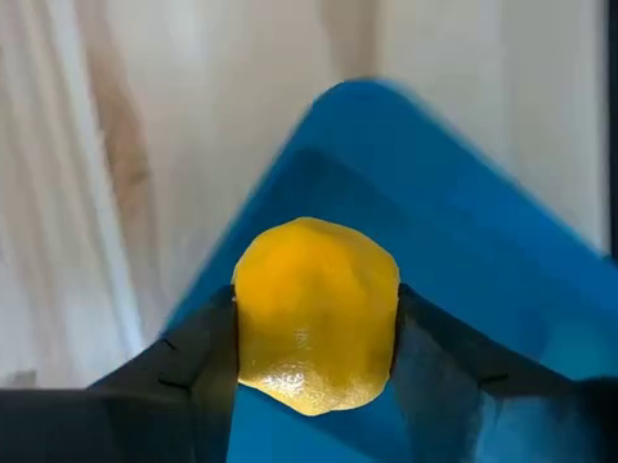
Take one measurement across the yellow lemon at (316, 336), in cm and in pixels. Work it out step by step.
Real size: about 4.7 cm
Opposite edges: (316, 219), (316, 414)
Apparent size = 414 - 219 = 195 px
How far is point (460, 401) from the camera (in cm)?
6.7
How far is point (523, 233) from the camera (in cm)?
20.2
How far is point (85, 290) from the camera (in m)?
0.169
